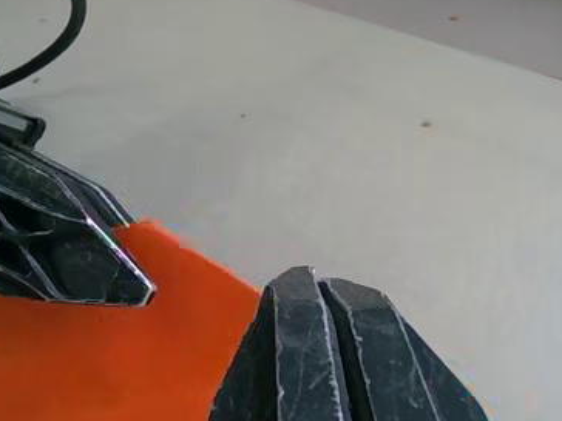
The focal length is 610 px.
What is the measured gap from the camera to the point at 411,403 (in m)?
0.065

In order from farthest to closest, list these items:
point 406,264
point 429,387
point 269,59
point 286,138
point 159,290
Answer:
1. point 269,59
2. point 286,138
3. point 406,264
4. point 159,290
5. point 429,387

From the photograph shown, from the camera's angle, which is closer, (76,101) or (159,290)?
(159,290)

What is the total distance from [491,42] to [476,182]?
10.4 cm

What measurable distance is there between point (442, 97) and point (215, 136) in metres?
0.092

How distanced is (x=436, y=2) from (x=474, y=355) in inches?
8.57

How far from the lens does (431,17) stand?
299 mm

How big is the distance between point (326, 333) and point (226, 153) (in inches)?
6.25

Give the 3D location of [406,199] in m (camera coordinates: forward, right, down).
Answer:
(0.199, 0.042, -0.003)

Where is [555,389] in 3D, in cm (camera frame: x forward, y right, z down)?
(14.2, 6.5, 4.3)

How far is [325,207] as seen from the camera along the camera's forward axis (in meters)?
0.200

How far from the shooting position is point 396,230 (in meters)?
0.189

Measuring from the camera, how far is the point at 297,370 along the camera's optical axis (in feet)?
0.222

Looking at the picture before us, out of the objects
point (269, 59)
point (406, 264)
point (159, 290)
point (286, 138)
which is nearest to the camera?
point (159, 290)

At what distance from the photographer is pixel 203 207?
0.205 metres

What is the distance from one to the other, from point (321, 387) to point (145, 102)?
0.700 ft

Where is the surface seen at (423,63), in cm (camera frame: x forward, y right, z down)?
(26.5, 6.3, -6.4)

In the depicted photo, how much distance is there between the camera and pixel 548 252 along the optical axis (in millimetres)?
177

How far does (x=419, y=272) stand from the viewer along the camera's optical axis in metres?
0.175

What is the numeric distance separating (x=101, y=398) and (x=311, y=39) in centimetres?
20.6

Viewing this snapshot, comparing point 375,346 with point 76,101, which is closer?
point 375,346

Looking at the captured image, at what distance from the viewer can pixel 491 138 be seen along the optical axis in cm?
22.1

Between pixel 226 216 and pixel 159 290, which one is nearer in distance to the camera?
pixel 159 290
